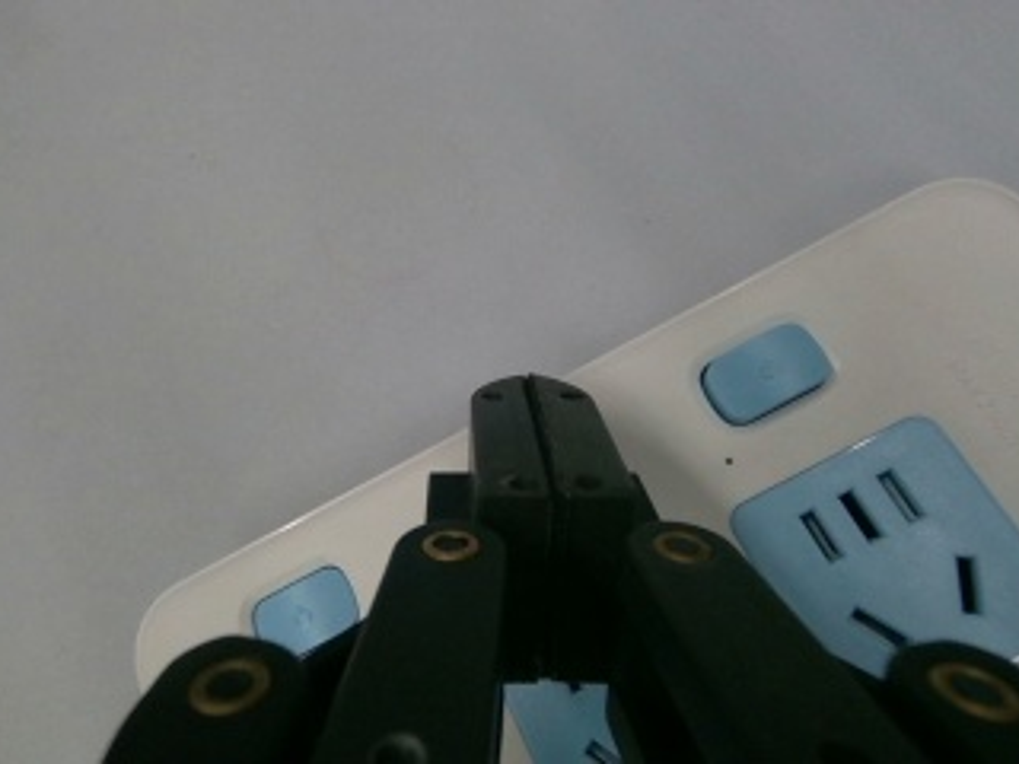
Operator: How big is the blue switch button along its longest side, in cm? Round it.
Robot: 2 cm
Operator: What's the distance from my viewpoint to the blue switch button, in cm? Round it.
Robot: 11 cm
Operator: please estimate depth for the blue outlet panel
I need it in cm. Round it.
Robot: 10 cm
